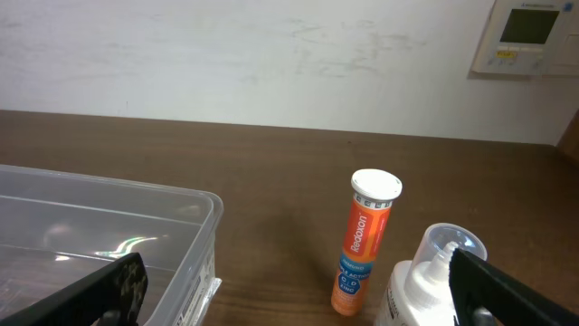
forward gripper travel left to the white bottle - 4.5 cm.
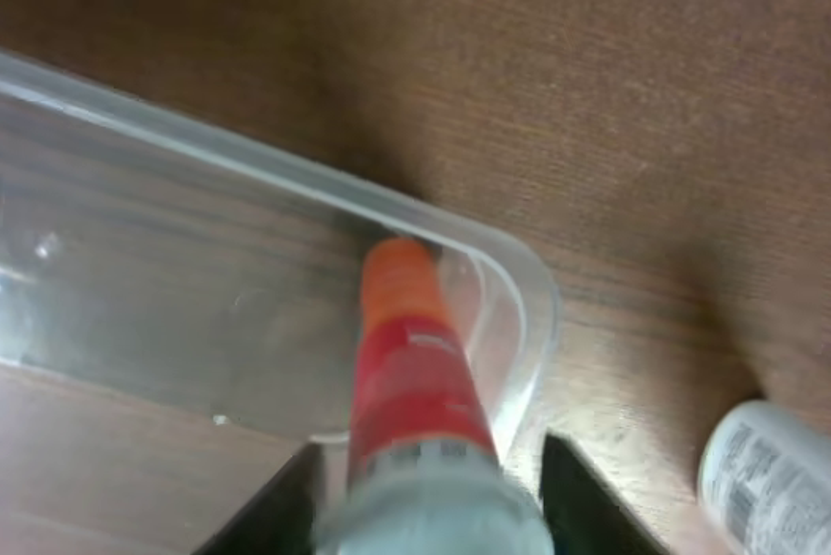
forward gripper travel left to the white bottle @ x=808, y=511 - 5.7 cm.
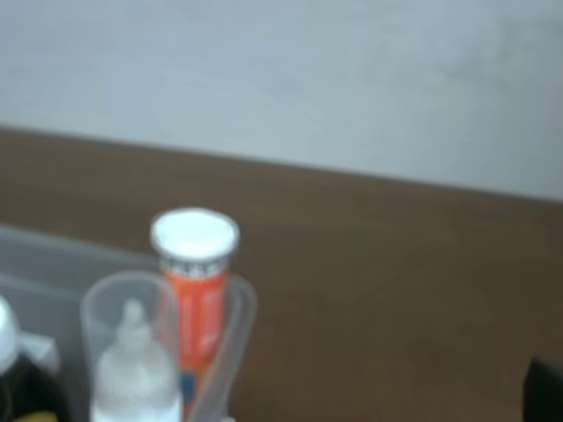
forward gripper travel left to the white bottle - 5.3 cm.
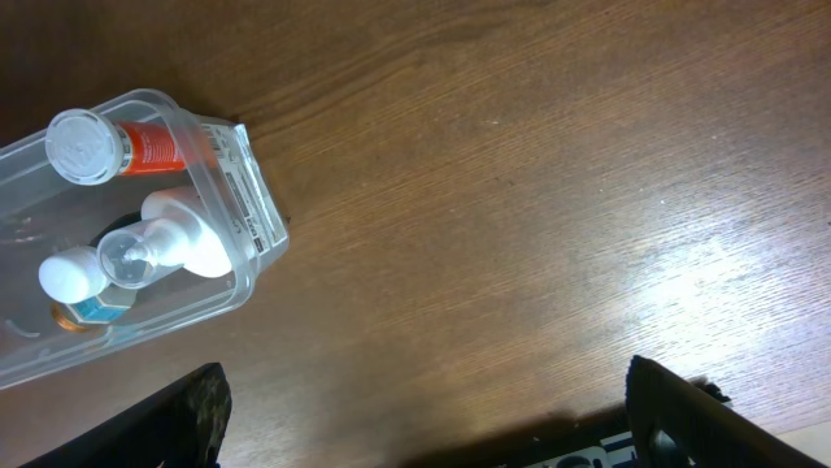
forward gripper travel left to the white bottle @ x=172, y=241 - 12.5 cm.
